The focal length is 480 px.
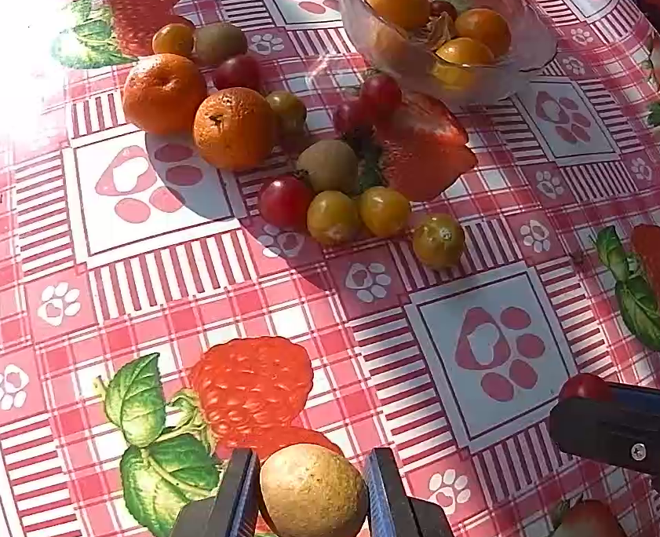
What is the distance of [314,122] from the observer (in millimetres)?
231

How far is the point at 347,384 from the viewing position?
0.598ft

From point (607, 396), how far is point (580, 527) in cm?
8.7

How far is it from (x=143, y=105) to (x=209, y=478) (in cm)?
15.3

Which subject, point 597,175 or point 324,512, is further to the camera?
point 597,175

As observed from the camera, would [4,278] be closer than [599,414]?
No

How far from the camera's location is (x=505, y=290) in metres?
0.214

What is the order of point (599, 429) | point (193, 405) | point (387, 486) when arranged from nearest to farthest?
point (387, 486) < point (599, 429) < point (193, 405)

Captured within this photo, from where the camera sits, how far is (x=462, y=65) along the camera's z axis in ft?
0.679

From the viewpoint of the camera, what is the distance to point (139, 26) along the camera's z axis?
24.0 cm

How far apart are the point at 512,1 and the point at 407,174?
14.8 cm

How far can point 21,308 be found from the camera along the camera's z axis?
16.8 centimetres

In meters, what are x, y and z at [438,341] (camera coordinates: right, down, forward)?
(0.045, 0.030, 0.197)

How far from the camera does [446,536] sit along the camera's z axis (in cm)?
8.1

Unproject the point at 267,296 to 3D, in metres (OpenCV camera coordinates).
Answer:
(-0.025, 0.011, 0.191)

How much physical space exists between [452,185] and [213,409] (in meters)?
0.152

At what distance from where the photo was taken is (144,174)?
20.2 cm

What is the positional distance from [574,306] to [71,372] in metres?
0.228

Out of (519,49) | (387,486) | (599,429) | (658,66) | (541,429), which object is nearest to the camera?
(387,486)

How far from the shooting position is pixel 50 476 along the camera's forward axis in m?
0.146

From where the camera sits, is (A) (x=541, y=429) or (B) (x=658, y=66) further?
(B) (x=658, y=66)

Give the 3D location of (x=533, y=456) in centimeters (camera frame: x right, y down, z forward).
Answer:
(8.9, 7.8, 18.5)

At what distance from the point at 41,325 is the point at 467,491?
184 mm
